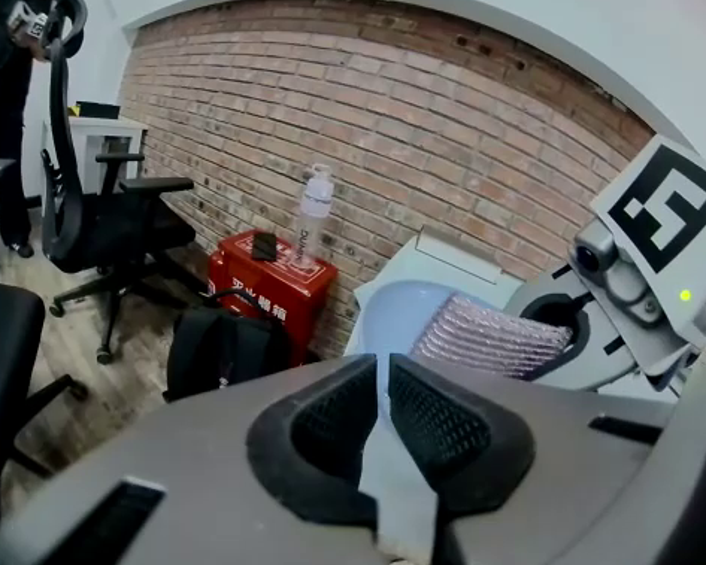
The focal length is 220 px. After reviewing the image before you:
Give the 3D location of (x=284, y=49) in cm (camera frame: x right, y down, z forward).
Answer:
(-29.1, -84.1, 56.5)

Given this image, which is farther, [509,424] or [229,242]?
[229,242]

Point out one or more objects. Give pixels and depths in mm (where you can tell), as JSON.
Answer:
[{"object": "standing person", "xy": [12, 30]}, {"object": "red box", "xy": [272, 270], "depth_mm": 663}, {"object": "scrubber", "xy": [488, 333], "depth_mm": 112}, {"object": "bottle", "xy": [315, 203], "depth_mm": 597}]

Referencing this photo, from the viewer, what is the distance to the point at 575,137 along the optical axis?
39.7cm

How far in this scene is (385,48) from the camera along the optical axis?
47.5cm

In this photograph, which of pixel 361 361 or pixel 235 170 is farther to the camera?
pixel 235 170

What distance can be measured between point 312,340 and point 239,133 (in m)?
0.914

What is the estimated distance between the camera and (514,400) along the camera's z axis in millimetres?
55

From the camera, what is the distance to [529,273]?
0.604 m

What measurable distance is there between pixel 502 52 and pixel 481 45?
0.070 metres

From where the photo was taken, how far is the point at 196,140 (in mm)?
829

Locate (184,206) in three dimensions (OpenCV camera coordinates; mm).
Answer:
(-869, -352, 986)

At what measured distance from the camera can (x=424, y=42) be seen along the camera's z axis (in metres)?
0.432

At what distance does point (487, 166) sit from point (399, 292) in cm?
55.9

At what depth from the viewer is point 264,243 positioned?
75.0cm

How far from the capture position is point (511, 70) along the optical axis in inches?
15.19

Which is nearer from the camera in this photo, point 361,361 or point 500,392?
point 500,392
